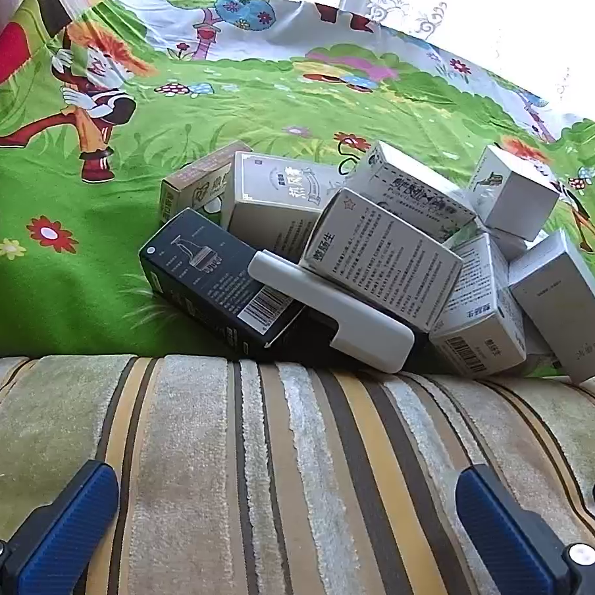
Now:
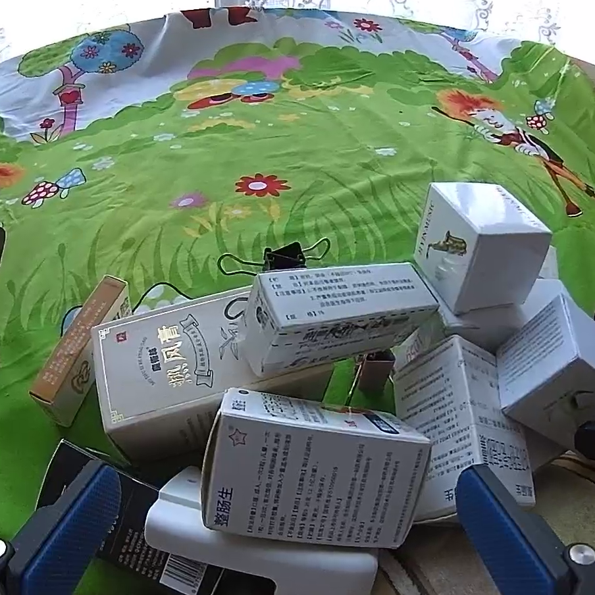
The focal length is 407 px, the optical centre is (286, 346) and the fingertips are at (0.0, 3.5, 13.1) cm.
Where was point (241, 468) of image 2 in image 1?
[344, 224]
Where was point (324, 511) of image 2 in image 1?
[387, 275]
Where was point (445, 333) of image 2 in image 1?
[478, 232]
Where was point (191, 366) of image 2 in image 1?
[306, 191]
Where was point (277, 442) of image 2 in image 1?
[372, 216]
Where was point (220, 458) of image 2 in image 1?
[335, 212]
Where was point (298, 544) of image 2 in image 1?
[362, 297]
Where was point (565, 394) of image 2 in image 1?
[553, 284]
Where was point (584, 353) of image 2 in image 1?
[570, 254]
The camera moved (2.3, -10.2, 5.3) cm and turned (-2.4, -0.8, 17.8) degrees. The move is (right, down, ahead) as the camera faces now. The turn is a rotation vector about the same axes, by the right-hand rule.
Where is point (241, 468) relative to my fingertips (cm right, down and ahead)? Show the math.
Same point in image 1: (344, 224)
Lens distortion: small
With the camera's turn undone = (344, 224) rotated by (2.4, 0.8, -17.8) degrees = (307, 192)
Shift in y = 192 − 468 = -276 px
Pixels from centre = 192 − 346 = -154 px
Depth = (focal length × move down − pixels from centre × move ahead) / shift = (407 × (-10.2) − (-154) × 5.3) / (-276) = (-4151.4 − (-816.2)) / (-276) = -3335.2 / (-276) = 12.1 cm
Right of the camera ≈ -1.4 cm
Down from the camera ≈ 3.8 cm
From the fingertips = (right, down, depth) − fingertips = (-1.4, 3.8, 12.1) − (0.0, 3.5, 13.1) = (-1.4, 0.3, -1.0) cm
Is that point where the fingertips would close? yes
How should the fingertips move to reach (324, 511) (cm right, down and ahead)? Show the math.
Same point in image 1: (387, 275)
Lens distortion: small
With the camera's turn undone = (387, 275) rotated by (2.4, 0.8, -17.8) degrees = (364, 228)
Shift in y = 228 − 511 = -283 px
Pixels from centre = 228 − 346 = -118 px
Depth = (focal length × move down − pixels from centre × move ahead) / shift = (407 × (-10.2) − (-118) × 5.3) / (-283) = (-4151.4 − (-625.4)) / (-283) = -3526 / (-283) = 12.5 cm
Right of the camera ≈ 1.2 cm
Down from the camera ≈ 5.3 cm
From the fingertips = (right, down, depth) − fingertips = (1.2, 5.3, 12.5) − (0.0, 3.5, 13.1) = (1.2, 1.8, -0.6) cm
Is that point where the fingertips would close? maybe
